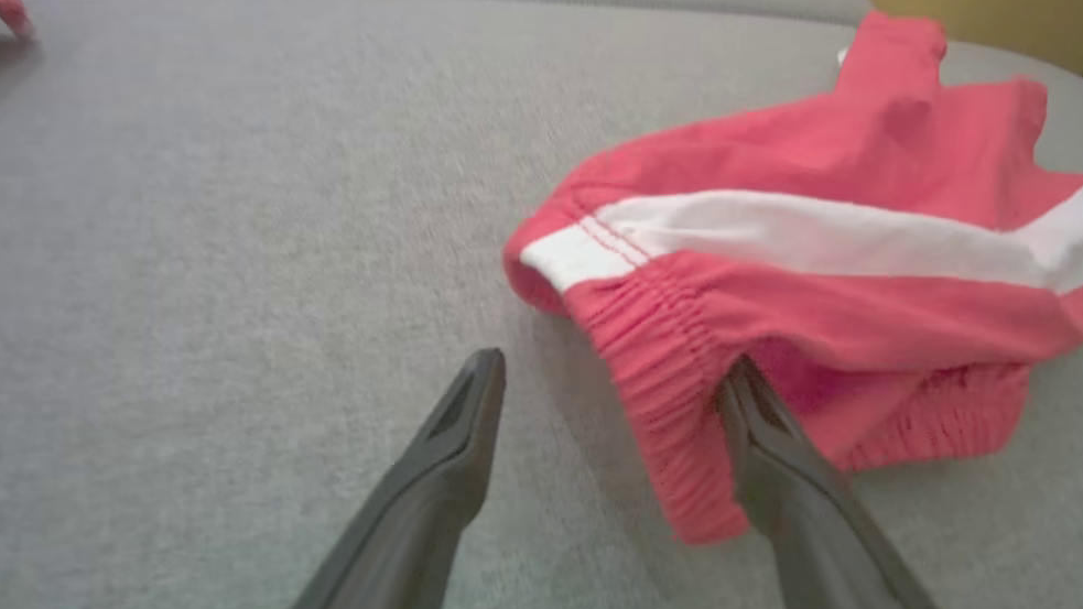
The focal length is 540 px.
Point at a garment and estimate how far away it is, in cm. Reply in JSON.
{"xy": [838, 235], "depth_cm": 12.1}
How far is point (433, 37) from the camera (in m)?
0.273
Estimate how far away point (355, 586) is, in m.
0.060
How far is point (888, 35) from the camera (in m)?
0.291
